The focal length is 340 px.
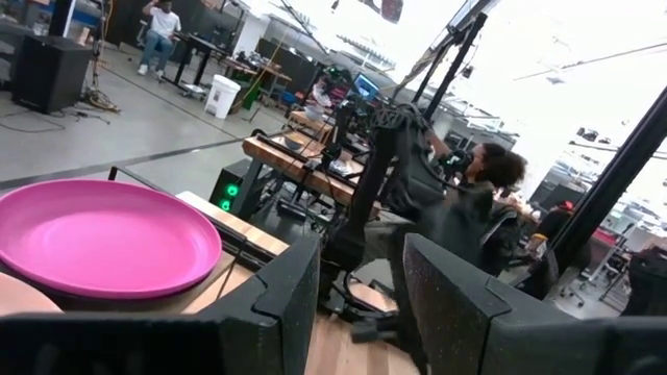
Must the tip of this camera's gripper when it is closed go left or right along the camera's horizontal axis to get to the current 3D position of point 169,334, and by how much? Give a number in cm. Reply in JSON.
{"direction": "left", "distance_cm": 2.7}

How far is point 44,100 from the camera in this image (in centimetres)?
278.6

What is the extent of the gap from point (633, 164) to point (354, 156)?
5.257 ft

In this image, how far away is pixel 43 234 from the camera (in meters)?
0.304

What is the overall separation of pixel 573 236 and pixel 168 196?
67.6 centimetres

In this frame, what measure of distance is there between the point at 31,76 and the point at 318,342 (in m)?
3.466

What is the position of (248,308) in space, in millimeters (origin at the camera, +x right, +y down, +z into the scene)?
(-15, 21, 59)

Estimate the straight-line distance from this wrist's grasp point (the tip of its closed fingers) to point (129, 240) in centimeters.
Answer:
33.3

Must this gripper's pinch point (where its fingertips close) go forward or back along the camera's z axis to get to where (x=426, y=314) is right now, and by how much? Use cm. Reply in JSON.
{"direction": "back", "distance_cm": 2.4}

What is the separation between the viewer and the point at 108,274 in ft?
0.993

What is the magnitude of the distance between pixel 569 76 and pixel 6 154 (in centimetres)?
560.7

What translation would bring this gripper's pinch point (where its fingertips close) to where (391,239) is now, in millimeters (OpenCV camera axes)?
(63, 45, 338)

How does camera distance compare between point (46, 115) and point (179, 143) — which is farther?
point (179, 143)

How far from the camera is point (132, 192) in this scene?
390 mm

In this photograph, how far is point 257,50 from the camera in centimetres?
520.3

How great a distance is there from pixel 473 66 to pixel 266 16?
10.262 feet

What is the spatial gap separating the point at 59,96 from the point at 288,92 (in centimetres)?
298.2

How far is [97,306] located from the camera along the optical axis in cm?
26.3

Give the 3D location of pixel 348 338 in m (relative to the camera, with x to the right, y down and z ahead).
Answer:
(0.024, 0.283, 0.645)

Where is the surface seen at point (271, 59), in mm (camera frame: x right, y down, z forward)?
(-997, -2023, 5216)

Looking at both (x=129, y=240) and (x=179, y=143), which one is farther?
(x=179, y=143)

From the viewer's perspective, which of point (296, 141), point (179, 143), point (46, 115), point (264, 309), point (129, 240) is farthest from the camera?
point (179, 143)

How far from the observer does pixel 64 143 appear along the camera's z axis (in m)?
2.556

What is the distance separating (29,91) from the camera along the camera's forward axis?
2.759 meters

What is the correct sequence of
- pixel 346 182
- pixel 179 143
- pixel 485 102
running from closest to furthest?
pixel 346 182, pixel 179 143, pixel 485 102

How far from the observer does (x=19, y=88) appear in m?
2.747
